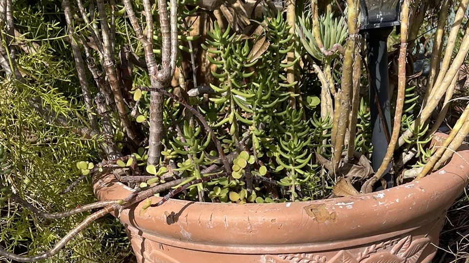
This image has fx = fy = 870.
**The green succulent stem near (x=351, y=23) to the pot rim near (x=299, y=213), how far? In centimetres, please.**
approx. 19.8 cm

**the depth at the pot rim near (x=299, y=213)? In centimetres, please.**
approx. 88.7 cm

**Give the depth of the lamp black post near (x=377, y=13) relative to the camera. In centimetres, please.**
approx. 99.1 cm

